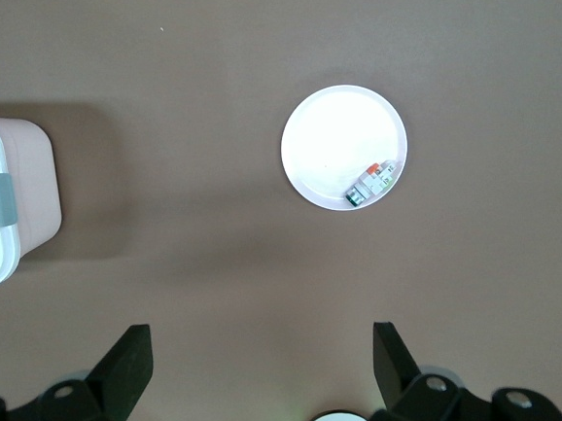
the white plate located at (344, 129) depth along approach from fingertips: 41.4 cm
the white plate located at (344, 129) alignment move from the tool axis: 10.1 cm to the right; 10.6 cm up
